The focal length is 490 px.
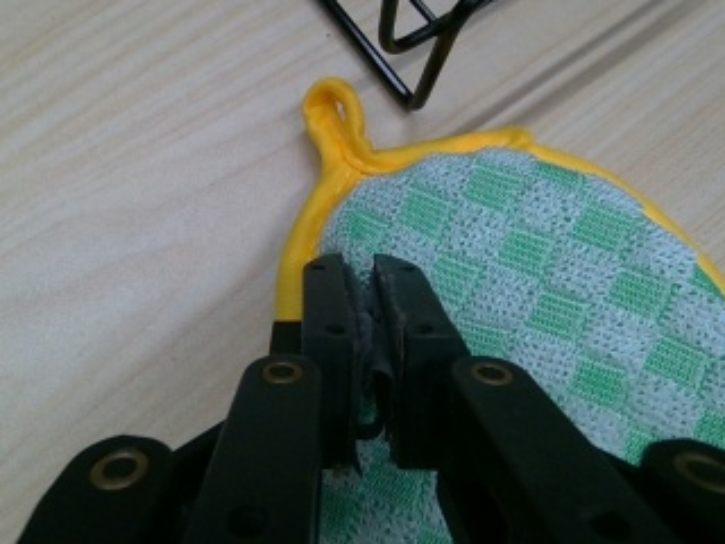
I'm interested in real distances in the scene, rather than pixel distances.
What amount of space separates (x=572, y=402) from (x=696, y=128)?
120 mm

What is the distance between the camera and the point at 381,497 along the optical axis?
8.9cm

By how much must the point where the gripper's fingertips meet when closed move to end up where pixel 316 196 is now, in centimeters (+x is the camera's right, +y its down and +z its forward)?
(-1.1, -2.8, 1.5)

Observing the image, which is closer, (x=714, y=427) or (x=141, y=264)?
(x=714, y=427)

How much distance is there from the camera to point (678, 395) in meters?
0.091

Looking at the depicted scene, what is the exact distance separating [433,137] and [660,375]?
0.088m

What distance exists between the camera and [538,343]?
0.301 ft

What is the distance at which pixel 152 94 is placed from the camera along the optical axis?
140mm

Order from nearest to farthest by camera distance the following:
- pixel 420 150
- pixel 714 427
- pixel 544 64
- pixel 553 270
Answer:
pixel 714 427 < pixel 553 270 < pixel 420 150 < pixel 544 64

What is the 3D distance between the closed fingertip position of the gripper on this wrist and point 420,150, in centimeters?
4.7

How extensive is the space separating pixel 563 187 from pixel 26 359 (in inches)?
5.36

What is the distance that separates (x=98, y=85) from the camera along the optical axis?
0.138 meters

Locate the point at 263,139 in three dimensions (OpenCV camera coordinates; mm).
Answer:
(-29, -39, 141)

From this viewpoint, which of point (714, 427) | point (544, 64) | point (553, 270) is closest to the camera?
point (714, 427)

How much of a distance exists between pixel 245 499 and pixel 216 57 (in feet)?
0.441

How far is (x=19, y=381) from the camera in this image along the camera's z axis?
0.382 feet

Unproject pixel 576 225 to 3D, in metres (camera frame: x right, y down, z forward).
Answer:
(0.047, -0.010, 0.114)

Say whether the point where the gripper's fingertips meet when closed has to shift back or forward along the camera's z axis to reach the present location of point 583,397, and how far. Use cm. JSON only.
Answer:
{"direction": "back", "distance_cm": 2.4}

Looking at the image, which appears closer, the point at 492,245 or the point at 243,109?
the point at 492,245

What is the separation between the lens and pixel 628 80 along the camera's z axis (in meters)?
0.164

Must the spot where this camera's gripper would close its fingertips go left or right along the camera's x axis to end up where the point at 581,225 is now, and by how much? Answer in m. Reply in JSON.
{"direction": "right", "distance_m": 0.049}

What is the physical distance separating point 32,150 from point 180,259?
5.4 cm

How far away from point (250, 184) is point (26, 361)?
7.5 cm

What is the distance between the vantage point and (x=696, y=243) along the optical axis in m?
0.153

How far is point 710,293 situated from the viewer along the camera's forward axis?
0.364 feet

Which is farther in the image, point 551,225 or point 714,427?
point 551,225

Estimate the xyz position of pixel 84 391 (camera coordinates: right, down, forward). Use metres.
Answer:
(-0.070, 0.030, 0.118)
